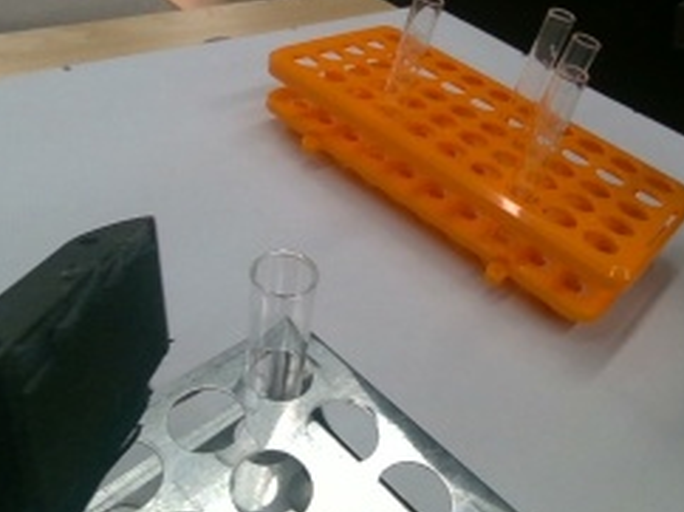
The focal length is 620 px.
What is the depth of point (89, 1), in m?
2.028
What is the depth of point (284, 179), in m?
0.358
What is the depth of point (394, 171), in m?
0.351
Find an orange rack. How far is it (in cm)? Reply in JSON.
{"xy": [566, 236], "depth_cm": 28.9}
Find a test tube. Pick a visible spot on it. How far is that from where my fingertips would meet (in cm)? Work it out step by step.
Where the fingertips would meet: at (427, 245), depth ≈ 11.2 cm
Test tube: at (284, 272), depth ≈ 14.1 cm
Forward = object depth - fingertip depth = 14.1 - 11.2 = 2.9 cm
Right of the fingertips ≈ -3.0 cm
Down from the fingertips ≈ 0.7 cm
Distance = √(forward² + right² + down²) = √(2.9² + (-3.0)² + 0.7²) = 4.2 cm
